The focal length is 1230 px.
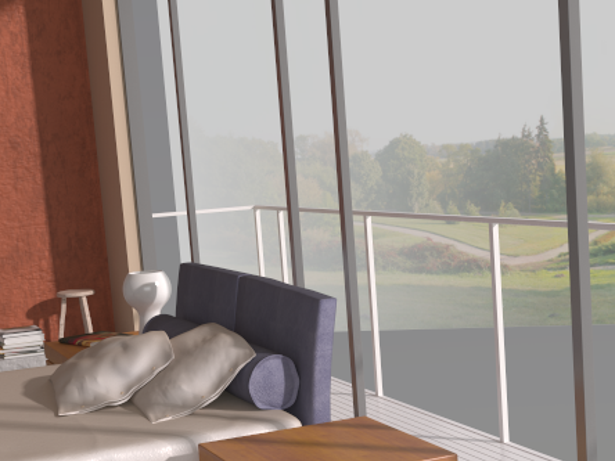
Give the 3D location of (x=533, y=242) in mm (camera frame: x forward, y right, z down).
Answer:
(23964, 4451, 237)

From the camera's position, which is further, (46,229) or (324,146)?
(324,146)

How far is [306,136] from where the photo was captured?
2523cm

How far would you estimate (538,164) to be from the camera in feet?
78.2

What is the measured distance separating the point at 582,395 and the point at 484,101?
21042mm

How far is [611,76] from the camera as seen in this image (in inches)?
916

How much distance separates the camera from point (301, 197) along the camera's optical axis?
25.4 meters

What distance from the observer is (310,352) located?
4093 mm

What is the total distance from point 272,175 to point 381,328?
12.7 feet

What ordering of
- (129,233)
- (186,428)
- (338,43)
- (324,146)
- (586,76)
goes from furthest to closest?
(324,146)
(586,76)
(129,233)
(338,43)
(186,428)

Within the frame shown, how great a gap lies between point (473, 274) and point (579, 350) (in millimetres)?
21180

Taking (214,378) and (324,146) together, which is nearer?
(214,378)

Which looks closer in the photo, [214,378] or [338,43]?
[214,378]

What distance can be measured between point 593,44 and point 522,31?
1.38 m

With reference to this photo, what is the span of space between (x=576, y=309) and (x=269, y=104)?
22.3m

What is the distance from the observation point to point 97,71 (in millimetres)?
8127

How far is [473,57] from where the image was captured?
24054 millimetres

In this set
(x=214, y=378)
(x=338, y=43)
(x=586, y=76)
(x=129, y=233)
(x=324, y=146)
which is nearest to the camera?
(x=214, y=378)

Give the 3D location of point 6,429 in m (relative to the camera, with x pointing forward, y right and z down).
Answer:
(4.15, -1.00, 0.67)

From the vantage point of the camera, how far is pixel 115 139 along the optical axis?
7868 mm

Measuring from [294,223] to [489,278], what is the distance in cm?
1928

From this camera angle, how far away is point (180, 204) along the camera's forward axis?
2621cm

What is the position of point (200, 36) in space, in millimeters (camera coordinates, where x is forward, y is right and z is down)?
(25739, -2156, -3920)
